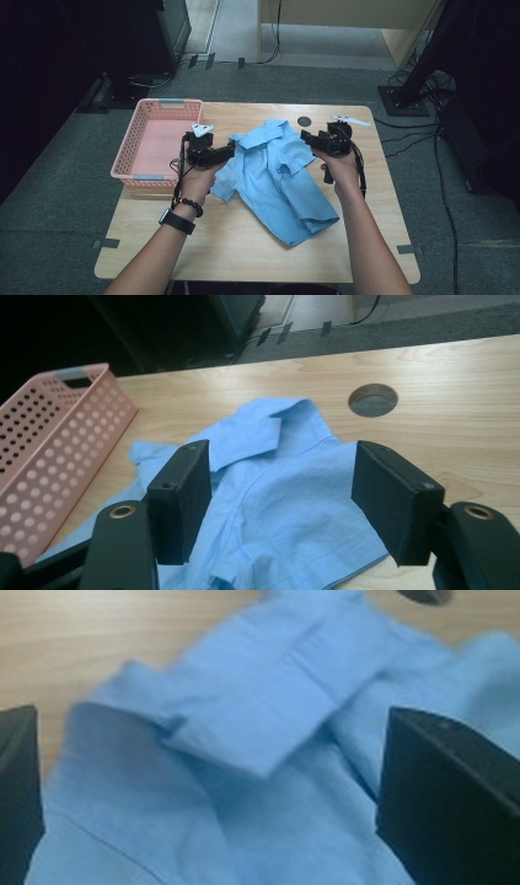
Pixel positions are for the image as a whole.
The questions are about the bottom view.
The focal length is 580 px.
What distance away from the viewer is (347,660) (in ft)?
1.004

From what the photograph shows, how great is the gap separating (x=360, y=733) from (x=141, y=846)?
0.396 ft

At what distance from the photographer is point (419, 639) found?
1.139 feet

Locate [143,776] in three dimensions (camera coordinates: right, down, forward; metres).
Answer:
(-0.052, 0.017, 0.252)

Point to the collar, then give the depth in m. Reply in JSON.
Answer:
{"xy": [274, 679], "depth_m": 0.284}

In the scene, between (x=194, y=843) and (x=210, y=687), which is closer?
(x=194, y=843)

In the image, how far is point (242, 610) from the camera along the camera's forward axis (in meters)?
0.342

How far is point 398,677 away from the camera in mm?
319

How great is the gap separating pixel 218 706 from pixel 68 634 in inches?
3.71

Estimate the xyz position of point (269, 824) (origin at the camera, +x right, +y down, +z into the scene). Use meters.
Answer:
(0.003, 0.038, 0.260)

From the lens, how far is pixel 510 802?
0.250ft

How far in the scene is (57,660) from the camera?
278 millimetres

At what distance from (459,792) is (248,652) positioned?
217 mm

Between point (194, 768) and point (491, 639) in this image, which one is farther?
point (491, 639)

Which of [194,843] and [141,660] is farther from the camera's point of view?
[141,660]

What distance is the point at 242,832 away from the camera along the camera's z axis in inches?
10.01

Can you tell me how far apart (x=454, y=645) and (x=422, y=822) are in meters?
0.309

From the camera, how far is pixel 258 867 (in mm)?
248
